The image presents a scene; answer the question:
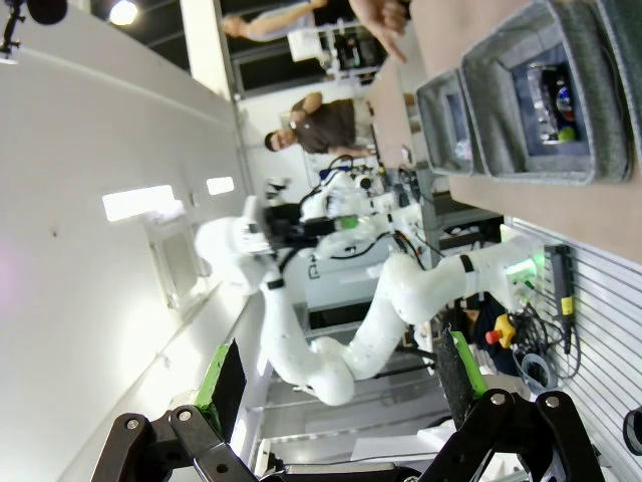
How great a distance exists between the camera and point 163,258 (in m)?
2.702

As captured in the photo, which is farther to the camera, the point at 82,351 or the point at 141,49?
the point at 141,49

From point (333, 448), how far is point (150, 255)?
228.5 centimetres

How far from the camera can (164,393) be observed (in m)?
2.251

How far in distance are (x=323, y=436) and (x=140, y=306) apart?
6.842ft

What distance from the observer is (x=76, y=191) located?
1.818 metres

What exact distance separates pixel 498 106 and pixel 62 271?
2002mm

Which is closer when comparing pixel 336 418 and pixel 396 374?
pixel 336 418

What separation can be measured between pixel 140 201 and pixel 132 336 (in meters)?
1.021

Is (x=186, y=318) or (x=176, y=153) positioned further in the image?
(x=176, y=153)

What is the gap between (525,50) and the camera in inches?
17.52

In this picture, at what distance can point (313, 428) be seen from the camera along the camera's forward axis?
3.343 metres

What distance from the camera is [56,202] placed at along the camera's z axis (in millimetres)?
1631

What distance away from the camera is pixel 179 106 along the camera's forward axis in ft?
11.295

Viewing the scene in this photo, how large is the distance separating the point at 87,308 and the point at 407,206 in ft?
6.167

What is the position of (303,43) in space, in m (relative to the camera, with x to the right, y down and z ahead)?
(-0.194, -2.392, 3.872)

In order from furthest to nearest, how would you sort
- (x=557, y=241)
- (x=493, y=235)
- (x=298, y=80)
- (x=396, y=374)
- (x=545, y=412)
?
(x=298, y=80) → (x=396, y=374) → (x=493, y=235) → (x=557, y=241) → (x=545, y=412)

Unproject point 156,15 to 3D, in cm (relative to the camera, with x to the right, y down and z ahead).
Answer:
(-254.1, -361.7, 453.0)

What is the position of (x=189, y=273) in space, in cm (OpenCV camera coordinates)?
(-114.5, 22.6, 308.8)

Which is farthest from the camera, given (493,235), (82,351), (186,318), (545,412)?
(186,318)

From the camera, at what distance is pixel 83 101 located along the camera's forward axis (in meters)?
1.921

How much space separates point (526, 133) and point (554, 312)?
46.4 centimetres

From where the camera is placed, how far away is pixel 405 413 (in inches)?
128.90
